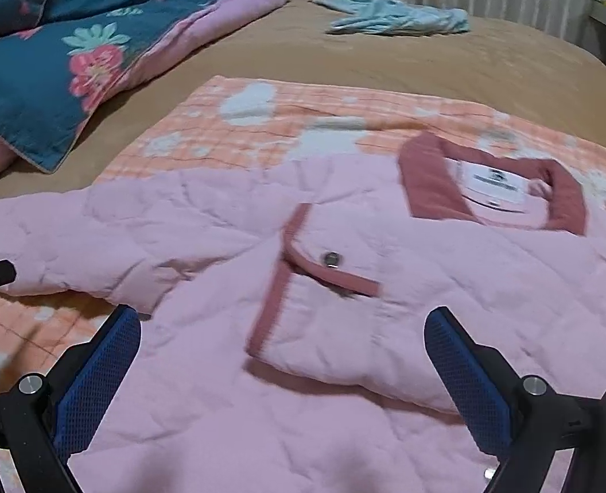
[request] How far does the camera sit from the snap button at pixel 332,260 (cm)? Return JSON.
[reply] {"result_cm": 24.5}
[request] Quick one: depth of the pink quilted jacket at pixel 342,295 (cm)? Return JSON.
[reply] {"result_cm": 22.3}
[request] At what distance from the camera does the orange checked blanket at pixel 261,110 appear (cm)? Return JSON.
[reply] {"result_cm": 52.0}
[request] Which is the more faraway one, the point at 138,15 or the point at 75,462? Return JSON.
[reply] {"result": "point at 138,15"}
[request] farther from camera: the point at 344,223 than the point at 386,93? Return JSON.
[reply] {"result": false}
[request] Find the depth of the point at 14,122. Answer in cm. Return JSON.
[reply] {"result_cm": 40.6}
